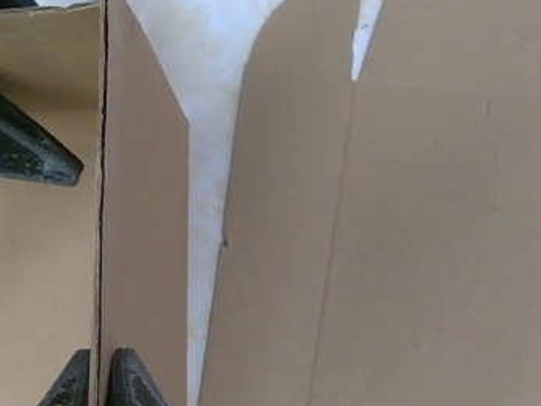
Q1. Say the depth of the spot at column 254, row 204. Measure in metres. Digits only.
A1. 0.390

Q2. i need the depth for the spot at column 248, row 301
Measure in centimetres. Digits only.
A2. 38.8

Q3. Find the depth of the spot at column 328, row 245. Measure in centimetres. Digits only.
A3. 39.2

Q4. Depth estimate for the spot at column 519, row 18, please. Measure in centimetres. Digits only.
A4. 40.1

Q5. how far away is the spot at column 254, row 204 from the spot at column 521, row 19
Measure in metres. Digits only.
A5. 0.168

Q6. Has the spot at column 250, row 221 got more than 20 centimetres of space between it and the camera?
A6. yep

